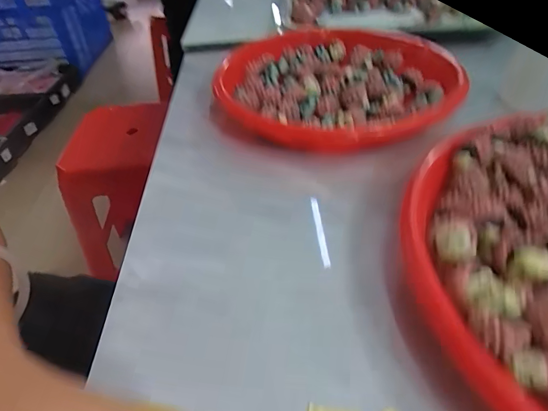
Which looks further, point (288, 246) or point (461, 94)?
point (461, 94)

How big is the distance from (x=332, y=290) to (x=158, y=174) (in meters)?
0.144

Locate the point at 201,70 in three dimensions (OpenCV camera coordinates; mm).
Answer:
(-77, -143, 395)

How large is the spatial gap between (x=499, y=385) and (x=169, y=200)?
0.190 metres

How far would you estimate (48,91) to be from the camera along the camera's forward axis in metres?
2.133

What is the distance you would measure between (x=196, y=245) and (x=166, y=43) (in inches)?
74.45

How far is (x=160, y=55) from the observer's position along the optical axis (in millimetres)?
1892

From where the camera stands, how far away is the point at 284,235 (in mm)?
207

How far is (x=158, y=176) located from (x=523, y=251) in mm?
209

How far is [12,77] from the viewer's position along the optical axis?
2152 mm

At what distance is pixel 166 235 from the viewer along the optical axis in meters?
0.213

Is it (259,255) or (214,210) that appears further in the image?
(214,210)

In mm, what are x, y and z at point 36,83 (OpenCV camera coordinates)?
(-1374, -706, 2156)

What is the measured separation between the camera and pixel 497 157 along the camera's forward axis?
0.661 feet

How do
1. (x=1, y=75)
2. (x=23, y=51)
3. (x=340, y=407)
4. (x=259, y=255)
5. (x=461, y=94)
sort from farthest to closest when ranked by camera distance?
(x=23, y=51), (x=1, y=75), (x=461, y=94), (x=259, y=255), (x=340, y=407)

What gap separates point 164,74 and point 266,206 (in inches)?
74.29

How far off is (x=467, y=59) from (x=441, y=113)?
0.254 metres

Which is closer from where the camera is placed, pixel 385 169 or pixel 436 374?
pixel 436 374

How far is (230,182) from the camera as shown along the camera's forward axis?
24.7 centimetres

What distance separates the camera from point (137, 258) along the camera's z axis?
0.198 meters

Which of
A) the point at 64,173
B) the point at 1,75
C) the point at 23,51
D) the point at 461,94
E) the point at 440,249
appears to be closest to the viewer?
the point at 440,249

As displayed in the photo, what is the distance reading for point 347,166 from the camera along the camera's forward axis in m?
0.254

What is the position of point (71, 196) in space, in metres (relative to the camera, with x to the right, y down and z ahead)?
(-0.461, -0.021, 0.848)
